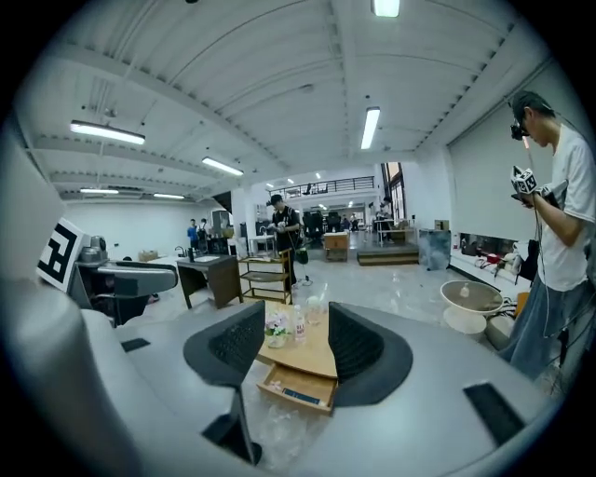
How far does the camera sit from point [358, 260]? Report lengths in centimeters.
299.9cm

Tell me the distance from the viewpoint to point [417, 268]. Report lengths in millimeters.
2185mm

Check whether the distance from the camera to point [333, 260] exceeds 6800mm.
no

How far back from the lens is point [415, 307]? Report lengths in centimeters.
122.5cm

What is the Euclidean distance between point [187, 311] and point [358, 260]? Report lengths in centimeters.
331.6cm

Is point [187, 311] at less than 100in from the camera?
yes

